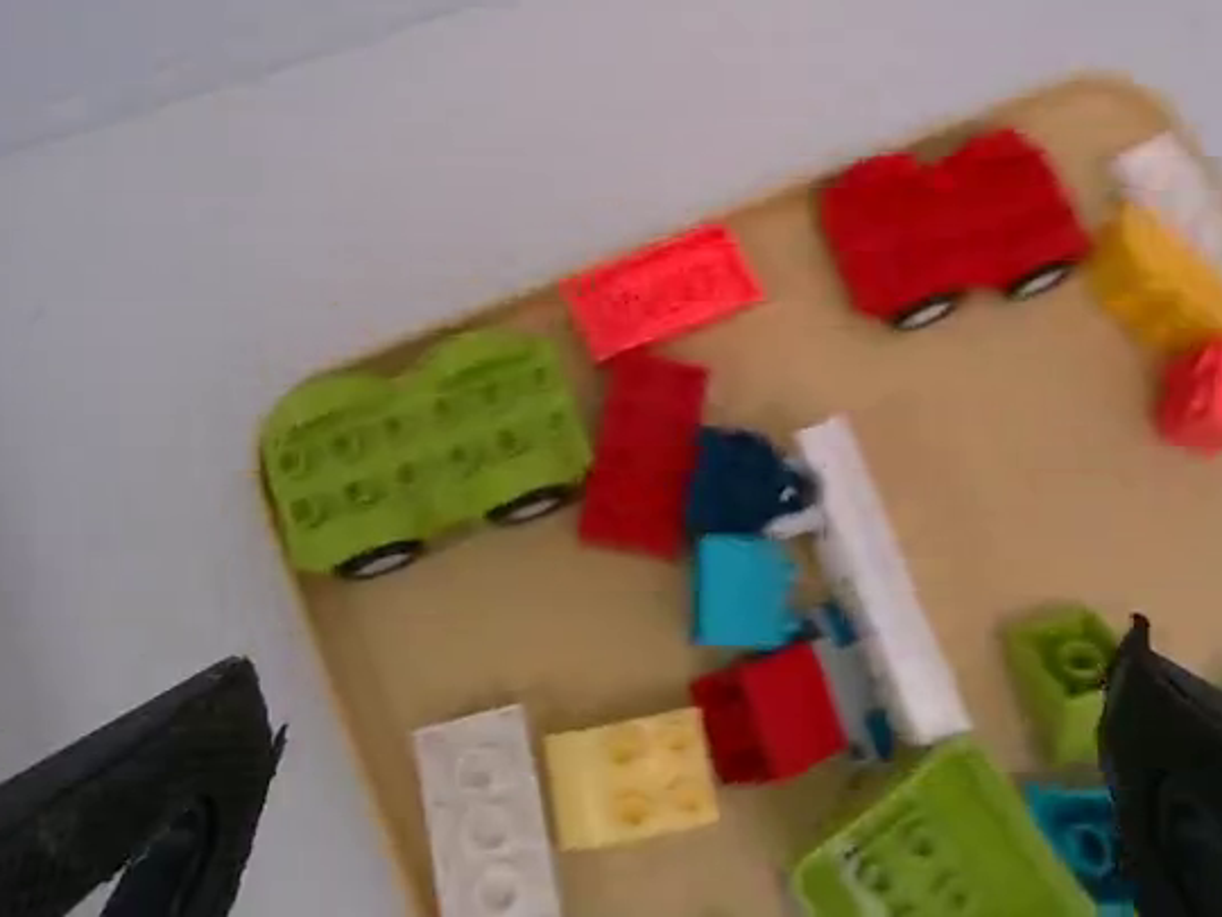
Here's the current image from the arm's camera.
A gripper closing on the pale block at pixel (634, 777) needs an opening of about 0.032 m.
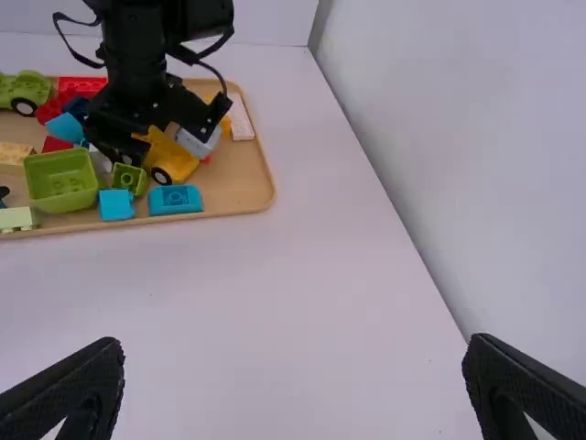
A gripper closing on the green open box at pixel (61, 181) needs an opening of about 0.071 m.
